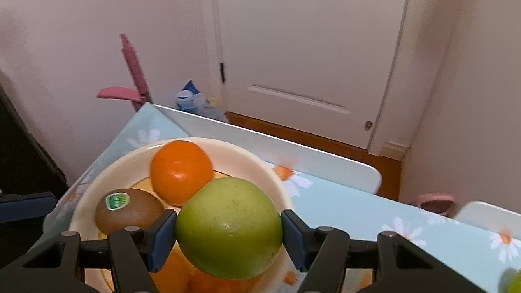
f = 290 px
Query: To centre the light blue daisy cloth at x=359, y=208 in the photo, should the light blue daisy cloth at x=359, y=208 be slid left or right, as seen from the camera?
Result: left
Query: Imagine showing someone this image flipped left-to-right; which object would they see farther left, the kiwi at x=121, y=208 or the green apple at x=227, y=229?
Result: the green apple
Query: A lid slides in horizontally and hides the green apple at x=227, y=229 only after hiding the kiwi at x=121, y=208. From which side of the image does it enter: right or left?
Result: left
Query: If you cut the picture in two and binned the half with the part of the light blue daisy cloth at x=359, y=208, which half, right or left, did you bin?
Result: right
